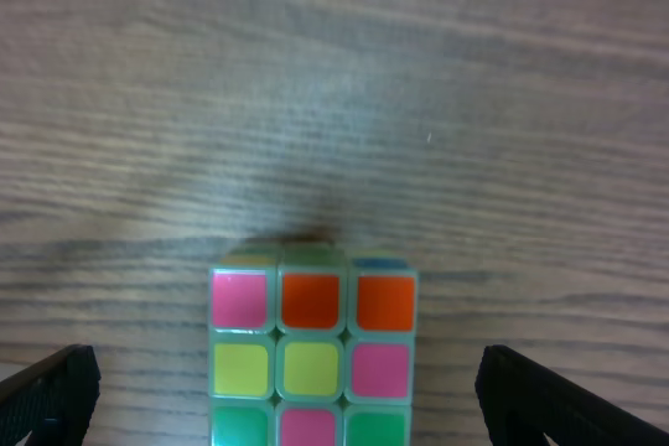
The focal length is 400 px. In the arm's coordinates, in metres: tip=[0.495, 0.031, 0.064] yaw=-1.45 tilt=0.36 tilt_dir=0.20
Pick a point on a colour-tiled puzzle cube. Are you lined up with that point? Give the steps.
Colour-tiled puzzle cube: pixel (314, 304)
Where the gripper would land: (282, 348)
Offset right in the picture ~ 0.009 m
Offset up in the picture ~ 0.012 m
Picture right, in the arm's axes = (cos(yaw), sin(yaw)) = (cos(-1.45), sin(-1.45)) = (0.121, -0.993)
Picture up, in the arm's axes = (-sin(yaw), cos(yaw)) = (0.993, 0.121)
Move = offset right * picture right + offset up * picture up = 0.009 * (0.121, -0.993) + 0.012 * (0.993, 0.121) = (0.013, -0.007) m
Goal = tip + move = (0.495, 0.031) + (0.013, -0.007) = (0.508, 0.024) m
Distance to move = sqrt(0.013**2 + (-0.007)**2) = 0.015 m
Lined up (within 0.02 m)? 0.015 < 0.02, so yes
